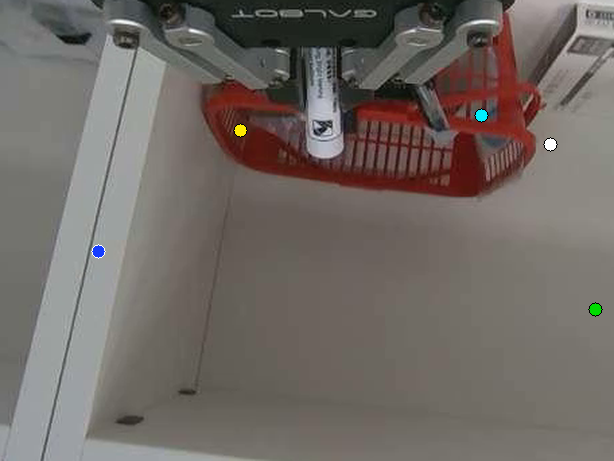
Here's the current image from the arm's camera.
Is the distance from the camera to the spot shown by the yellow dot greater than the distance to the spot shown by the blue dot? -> Yes
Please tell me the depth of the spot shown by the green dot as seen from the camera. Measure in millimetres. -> About 504 millimetres from the camera.
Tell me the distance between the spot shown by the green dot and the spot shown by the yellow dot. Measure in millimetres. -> I'd say 388 millimetres.
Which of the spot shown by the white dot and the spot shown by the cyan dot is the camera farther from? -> The spot shown by the white dot sits farther back.
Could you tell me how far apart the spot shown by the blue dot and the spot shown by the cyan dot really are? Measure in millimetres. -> Around 260 millimetres.
